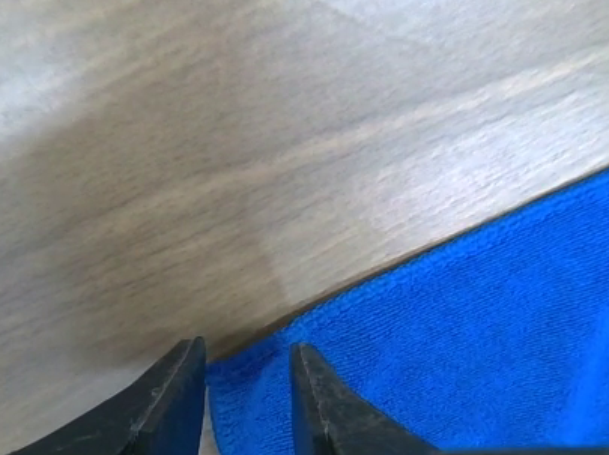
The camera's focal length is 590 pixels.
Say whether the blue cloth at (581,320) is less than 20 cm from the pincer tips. yep
